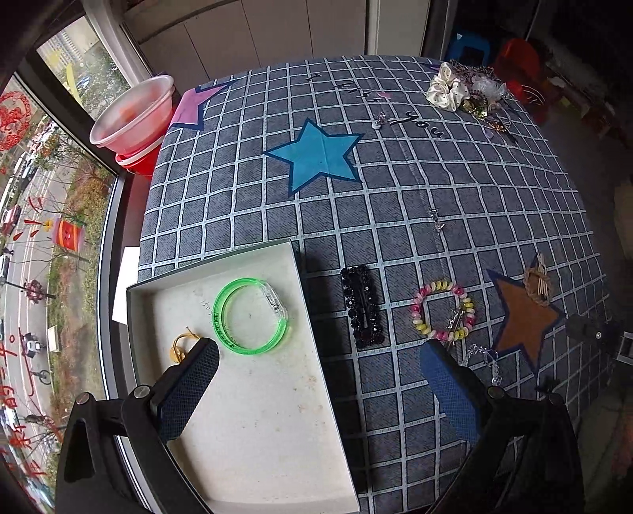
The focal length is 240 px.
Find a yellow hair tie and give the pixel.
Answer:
(177, 350)

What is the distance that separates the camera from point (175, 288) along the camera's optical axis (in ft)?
0.840

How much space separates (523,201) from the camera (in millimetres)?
256

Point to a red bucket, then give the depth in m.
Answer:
(146,161), 0.710 m

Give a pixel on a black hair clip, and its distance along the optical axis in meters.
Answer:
(363, 312), 0.236 meters

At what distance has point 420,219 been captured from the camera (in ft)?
0.850

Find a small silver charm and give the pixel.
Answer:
(436, 219)

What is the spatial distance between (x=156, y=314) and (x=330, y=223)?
238mm

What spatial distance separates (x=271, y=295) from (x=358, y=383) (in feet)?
0.407

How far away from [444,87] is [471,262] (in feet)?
1.023

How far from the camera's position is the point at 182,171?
309 mm

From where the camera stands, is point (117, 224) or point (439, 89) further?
point (117, 224)

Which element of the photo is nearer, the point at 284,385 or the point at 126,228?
the point at 284,385

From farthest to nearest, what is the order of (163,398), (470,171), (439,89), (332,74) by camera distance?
(332,74) > (439,89) > (470,171) > (163,398)

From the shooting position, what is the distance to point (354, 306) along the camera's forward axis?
0.234m

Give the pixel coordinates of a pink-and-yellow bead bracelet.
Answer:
[417,312]

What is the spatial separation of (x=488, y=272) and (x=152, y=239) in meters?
0.433

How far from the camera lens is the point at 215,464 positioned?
0.199m

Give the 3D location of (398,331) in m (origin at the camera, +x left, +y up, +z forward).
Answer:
(-0.080, -0.062, 0.232)

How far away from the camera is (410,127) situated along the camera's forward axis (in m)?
0.300

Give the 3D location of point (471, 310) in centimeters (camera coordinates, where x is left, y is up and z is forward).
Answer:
(-16.3, -4.3, 22.2)

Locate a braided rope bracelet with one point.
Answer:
(538, 285)

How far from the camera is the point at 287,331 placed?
23.7cm
